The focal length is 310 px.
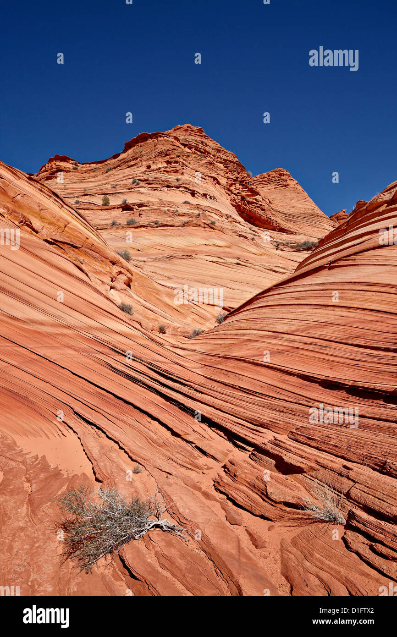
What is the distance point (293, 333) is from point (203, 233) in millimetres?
17216

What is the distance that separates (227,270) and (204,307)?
18.0ft

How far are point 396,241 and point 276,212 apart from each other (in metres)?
40.4

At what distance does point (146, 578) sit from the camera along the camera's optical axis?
2869mm

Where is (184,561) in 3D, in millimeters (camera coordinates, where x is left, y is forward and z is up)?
(140, 3062, -2436)

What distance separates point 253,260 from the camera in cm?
2123

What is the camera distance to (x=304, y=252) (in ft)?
91.6

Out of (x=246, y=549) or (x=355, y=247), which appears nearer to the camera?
(x=246, y=549)

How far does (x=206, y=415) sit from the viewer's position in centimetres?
529

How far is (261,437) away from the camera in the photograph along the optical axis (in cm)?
468

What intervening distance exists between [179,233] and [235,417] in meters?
18.0

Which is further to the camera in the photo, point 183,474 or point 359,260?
point 359,260

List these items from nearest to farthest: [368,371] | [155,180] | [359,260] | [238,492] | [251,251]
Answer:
[238,492]
[368,371]
[359,260]
[251,251]
[155,180]

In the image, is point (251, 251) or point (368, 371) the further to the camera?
point (251, 251)

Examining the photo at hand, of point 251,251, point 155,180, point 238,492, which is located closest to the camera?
point 238,492

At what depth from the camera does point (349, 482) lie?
350 cm

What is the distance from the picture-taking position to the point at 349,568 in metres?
2.81

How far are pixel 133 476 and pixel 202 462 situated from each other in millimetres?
1037

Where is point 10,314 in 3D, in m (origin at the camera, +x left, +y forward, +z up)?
(3.43, 5.59, 0.07)

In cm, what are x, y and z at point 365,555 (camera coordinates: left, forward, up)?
(-156, 285, -221)

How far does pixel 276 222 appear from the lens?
41.6m

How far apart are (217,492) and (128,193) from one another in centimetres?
2628

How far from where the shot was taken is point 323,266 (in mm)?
8344
